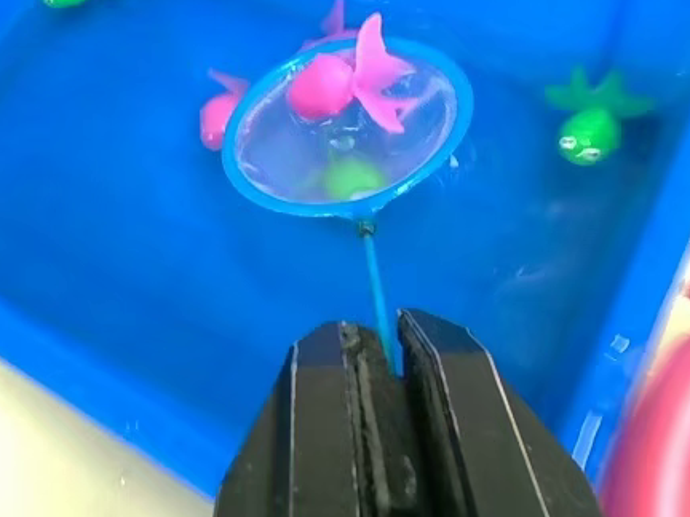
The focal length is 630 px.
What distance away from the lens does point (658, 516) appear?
0.103m

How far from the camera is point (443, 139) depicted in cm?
17.6

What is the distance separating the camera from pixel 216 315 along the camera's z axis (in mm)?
211

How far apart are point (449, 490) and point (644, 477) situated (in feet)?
0.214

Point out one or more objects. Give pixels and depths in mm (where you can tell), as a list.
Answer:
- pink fish [344, 78]: 197 mm
- green fish [344, 176]: 183 mm
- net [350, 125]

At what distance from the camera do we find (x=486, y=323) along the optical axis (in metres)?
0.192

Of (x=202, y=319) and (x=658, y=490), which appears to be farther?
(x=202, y=319)

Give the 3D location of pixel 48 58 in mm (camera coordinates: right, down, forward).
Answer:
(-136, -92, 287)

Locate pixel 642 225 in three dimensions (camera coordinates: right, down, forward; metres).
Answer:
(0.067, -0.007, 0.140)

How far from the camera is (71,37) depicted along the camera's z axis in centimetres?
29.1

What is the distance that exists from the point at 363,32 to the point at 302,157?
4.6 cm

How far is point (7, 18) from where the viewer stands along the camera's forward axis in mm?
282

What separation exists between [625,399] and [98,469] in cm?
17.4

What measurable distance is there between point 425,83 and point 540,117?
0.053 m

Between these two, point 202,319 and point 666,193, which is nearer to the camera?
point 666,193

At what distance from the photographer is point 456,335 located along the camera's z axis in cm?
7.7

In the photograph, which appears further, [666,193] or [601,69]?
[601,69]

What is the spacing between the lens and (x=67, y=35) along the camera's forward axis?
0.291 m
